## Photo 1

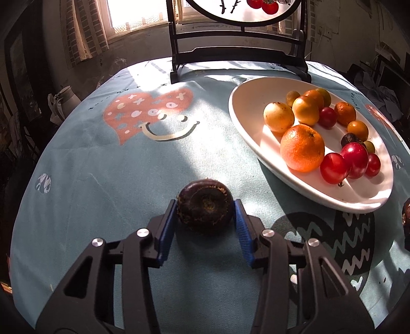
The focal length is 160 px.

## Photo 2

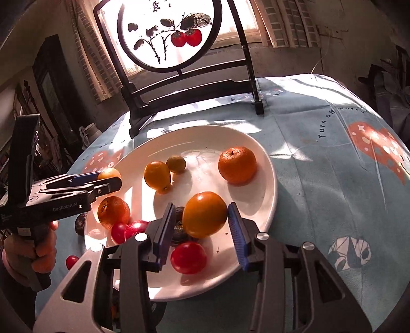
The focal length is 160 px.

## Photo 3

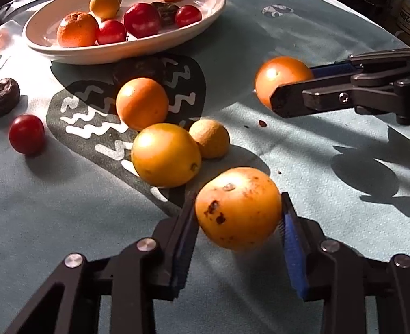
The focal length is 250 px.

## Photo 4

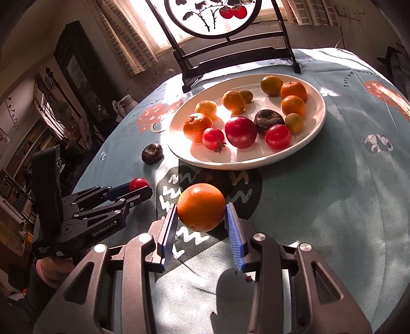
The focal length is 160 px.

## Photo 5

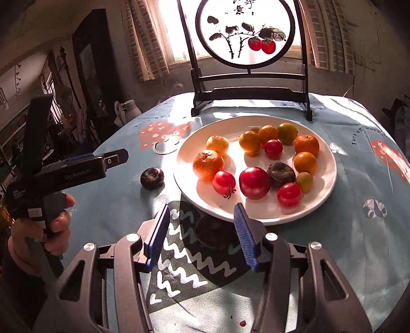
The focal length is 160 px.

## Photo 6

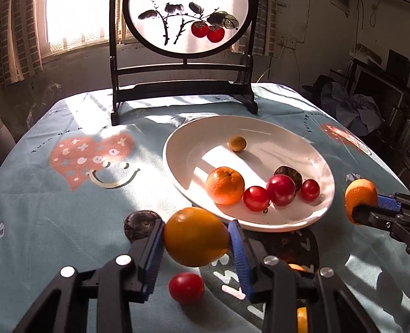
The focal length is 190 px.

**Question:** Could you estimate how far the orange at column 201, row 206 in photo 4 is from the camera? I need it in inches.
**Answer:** 4.3

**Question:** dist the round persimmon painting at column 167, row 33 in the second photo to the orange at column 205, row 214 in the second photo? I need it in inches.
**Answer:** 15.6

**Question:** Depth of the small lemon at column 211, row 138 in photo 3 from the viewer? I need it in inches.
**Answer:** 6.1

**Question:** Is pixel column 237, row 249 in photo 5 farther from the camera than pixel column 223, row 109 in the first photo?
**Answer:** no

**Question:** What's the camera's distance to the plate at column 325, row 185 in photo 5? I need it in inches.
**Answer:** 6.3

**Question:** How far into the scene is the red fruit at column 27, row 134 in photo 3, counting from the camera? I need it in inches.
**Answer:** 5.9

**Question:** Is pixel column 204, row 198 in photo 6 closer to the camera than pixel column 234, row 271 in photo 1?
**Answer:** no

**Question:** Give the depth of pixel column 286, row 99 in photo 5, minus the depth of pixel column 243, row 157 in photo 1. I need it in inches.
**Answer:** 9.1

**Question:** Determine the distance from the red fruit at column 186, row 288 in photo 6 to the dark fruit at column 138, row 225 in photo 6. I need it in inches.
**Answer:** 3.2

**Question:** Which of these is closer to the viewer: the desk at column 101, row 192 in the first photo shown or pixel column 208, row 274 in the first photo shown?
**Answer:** pixel column 208, row 274 in the first photo shown

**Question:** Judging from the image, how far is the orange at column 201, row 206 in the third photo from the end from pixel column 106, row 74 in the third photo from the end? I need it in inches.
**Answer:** 69.5

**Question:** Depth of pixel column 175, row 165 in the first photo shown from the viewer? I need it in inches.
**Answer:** 6.3

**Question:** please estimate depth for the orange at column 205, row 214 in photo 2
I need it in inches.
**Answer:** 4.2

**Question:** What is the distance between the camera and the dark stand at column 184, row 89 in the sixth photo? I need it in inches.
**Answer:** 18.1

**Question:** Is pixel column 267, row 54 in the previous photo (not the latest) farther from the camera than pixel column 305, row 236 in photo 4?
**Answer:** yes

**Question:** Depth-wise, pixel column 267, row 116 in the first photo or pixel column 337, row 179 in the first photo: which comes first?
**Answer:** pixel column 337, row 179 in the first photo

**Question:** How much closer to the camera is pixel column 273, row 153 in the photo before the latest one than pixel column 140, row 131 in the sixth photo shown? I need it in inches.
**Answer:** 4.4

